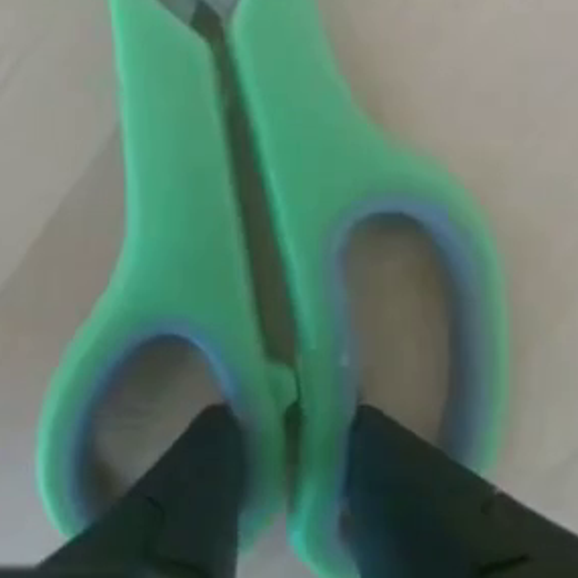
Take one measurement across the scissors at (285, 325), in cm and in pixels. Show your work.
Real size: about 7.8 cm
Edges: (253, 539), (328, 43)
Size in the image = sqrt((328 - 253)^2 + (539 - 43)^2) = 502 px
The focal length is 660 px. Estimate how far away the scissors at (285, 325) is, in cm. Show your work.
Distance = focal length * real size / size in the image = 660 * 7.8 / 502 = 10.3 cm
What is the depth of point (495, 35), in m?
0.094
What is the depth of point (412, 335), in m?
0.109
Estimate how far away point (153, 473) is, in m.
0.081
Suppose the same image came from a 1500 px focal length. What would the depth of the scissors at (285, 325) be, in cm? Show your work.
Distance = focal length * real size / size in the image = 1500 * 7.8 / 502 = 23.3 cm
